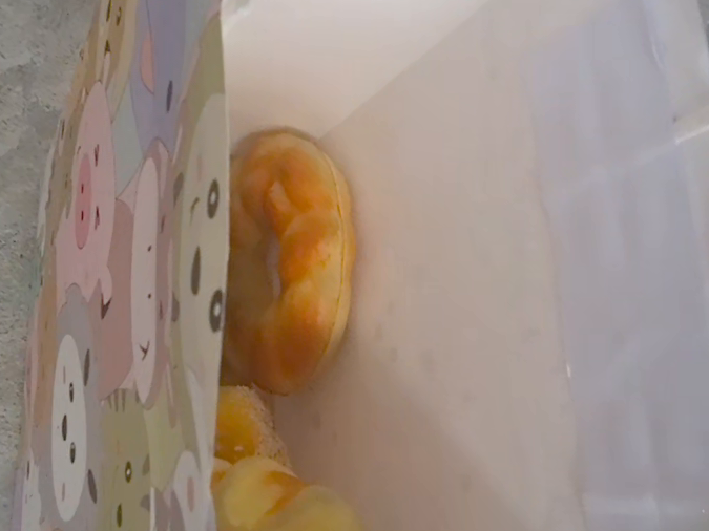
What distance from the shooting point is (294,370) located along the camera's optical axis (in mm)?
301

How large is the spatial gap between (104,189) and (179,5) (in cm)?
6.3

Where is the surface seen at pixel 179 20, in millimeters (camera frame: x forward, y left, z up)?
(127, 33, 43)

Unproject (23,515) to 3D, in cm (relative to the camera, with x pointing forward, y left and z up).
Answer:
(26.3, 13.1, -9.2)

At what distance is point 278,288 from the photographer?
0.962 ft

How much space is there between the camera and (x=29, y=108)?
0.34 metres

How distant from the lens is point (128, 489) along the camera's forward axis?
0.13m

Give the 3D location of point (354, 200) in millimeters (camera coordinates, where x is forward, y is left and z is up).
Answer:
(322, 3, 27)

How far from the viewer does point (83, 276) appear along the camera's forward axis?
0.638 feet

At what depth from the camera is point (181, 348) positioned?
4.24 inches

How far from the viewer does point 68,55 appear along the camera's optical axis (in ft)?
1.18

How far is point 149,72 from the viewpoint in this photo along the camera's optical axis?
0.15 metres

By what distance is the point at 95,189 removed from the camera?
0.625ft
